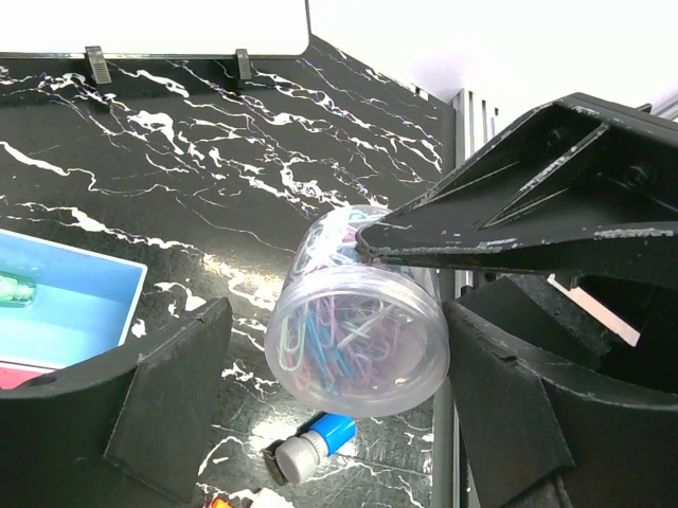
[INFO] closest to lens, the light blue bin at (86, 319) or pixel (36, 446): Pixel (36, 446).
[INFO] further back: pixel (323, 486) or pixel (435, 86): Pixel (435, 86).
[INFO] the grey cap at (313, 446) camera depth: 32.1 cm.
